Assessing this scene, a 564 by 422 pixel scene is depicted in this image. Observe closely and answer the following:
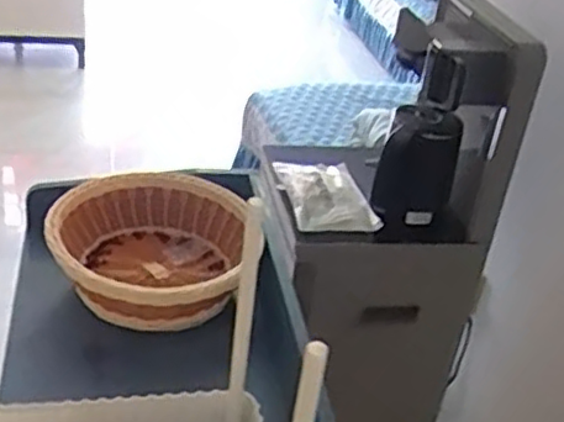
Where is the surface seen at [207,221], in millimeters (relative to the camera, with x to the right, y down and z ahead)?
(-94, 13, 1000)

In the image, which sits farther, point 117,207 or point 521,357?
point 521,357

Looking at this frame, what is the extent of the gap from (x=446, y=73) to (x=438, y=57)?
0.027 m

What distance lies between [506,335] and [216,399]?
882 mm

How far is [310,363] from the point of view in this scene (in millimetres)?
501

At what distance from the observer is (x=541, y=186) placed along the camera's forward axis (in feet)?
4.169

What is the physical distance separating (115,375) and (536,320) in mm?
848

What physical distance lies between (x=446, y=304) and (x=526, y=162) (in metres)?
0.267

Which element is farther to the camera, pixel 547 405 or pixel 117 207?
pixel 547 405

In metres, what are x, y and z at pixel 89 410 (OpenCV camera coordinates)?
(-0.185, 0.192, 0.753)

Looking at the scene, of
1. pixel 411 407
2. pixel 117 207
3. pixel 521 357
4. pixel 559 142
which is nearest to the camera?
pixel 117 207

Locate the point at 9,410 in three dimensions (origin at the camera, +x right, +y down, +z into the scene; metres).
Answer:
(-0.251, 0.184, 0.719)

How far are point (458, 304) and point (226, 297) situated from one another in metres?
0.578

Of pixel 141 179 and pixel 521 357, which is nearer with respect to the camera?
pixel 141 179

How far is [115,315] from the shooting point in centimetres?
86.1

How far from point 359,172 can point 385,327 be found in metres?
0.303

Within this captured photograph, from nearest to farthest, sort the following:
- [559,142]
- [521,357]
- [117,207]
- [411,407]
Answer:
[117,207]
[559,142]
[411,407]
[521,357]

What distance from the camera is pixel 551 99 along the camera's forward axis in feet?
3.748

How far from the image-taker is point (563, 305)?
1342 millimetres

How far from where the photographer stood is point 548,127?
1188 millimetres

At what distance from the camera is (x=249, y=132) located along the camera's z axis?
108.22 inches

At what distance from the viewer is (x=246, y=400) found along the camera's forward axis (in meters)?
0.752

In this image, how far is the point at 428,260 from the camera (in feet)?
4.269
